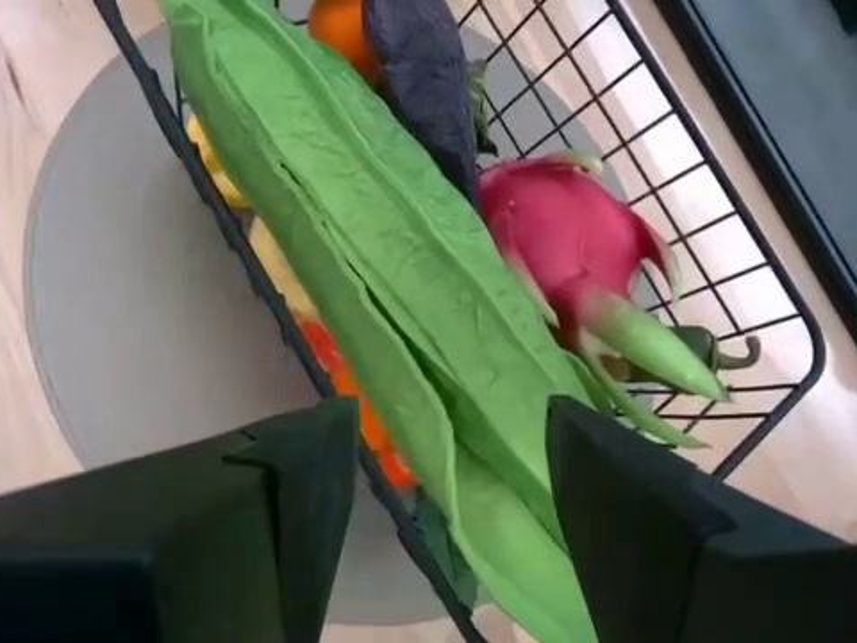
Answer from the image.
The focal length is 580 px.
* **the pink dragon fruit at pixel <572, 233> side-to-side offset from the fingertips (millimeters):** 68 to the right
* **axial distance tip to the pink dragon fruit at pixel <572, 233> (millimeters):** 163
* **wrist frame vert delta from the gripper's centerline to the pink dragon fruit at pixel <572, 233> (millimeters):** 2 up
